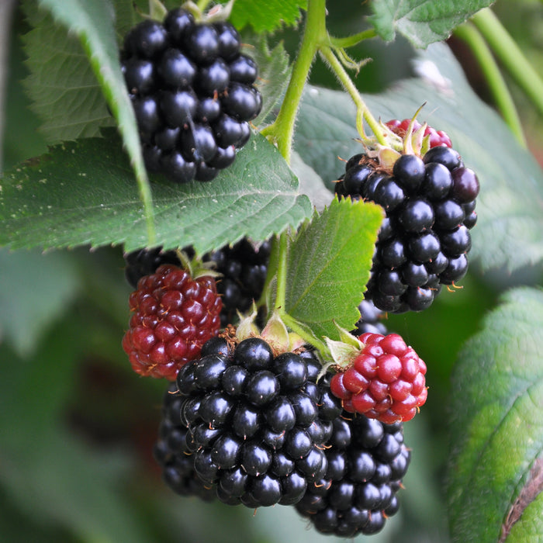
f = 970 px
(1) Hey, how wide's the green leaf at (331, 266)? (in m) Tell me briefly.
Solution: To grasp the green leaf at (331, 266), the gripper must open about 0.013m.
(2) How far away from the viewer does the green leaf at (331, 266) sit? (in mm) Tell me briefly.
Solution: In camera coordinates, the green leaf at (331, 266) has a depth of 145mm.
